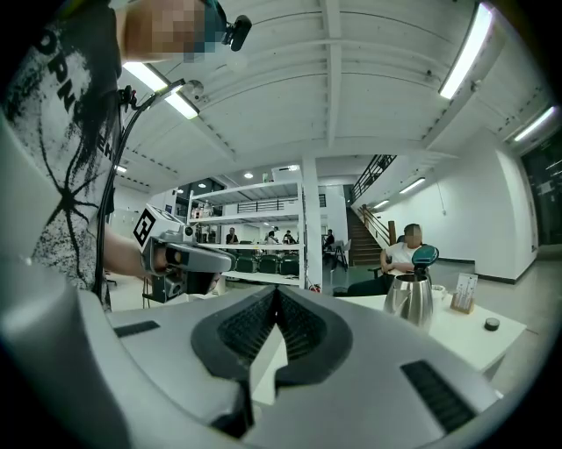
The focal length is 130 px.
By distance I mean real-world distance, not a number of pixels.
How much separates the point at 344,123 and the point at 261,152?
5.339 ft

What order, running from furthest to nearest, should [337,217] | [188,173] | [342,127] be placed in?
[337,217], [188,173], [342,127]

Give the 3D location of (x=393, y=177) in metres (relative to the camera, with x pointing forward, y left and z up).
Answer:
(3.230, -3.528, 1.357)

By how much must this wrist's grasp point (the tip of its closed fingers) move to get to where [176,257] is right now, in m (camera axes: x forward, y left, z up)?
(0.041, 0.130, 0.005)

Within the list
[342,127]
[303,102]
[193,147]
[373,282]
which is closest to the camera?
[373,282]

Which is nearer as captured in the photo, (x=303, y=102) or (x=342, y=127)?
(x=303, y=102)

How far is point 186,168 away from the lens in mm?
2886

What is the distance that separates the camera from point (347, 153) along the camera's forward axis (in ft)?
6.904

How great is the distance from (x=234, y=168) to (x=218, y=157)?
1.561ft

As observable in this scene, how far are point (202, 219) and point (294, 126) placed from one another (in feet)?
7.120

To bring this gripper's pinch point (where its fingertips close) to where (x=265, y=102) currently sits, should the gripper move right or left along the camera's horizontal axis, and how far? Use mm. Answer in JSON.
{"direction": "left", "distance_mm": 186}

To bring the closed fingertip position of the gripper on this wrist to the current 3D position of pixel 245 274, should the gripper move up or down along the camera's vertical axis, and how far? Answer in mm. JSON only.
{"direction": "down", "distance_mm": 686}

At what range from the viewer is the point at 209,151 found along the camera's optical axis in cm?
238.1

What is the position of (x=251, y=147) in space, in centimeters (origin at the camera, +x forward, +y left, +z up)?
(242.3, 56.3, 147.9)

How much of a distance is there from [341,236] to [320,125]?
3.001 m

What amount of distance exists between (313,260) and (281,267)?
50.8 centimetres

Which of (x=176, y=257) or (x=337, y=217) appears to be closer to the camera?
(x=176, y=257)

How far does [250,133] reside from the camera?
6.738 feet

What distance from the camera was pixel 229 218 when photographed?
1.880 metres

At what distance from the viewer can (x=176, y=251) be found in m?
0.148

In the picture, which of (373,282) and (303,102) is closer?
(373,282)

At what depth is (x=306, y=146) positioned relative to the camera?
7.404ft

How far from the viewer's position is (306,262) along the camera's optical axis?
6.422 ft

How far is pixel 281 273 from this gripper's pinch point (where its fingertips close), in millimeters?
1763

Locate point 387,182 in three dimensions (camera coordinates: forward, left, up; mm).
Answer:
(3591, -3591, 1285)

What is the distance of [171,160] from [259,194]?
2428 millimetres

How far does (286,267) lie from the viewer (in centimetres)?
173.1
